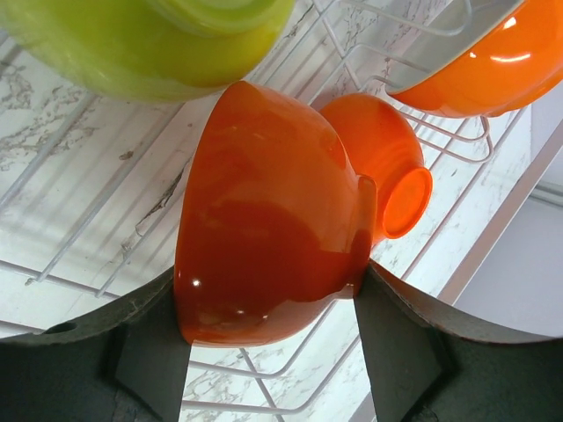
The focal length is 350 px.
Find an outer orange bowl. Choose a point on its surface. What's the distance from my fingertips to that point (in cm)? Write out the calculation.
Where the fingertips would meet: at (275, 260), depth: about 14.9 cm
Outer orange bowl: at (274, 243), depth: about 10.1 cm
Ahead = object depth - fingertip depth = 10.1 - 14.9 = -4.8 cm
Right of the fingertips: about 0.0 cm
Down from the fingertips: about -1.1 cm
Straight-line distance = sqrt(ahead^2 + right^2 + down^2) = sqrt((-4.8)^2 + 0.0^2 + (-1.1)^2) = 4.9 cm
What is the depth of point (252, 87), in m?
0.12
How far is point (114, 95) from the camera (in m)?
0.12
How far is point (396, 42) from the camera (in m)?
0.26
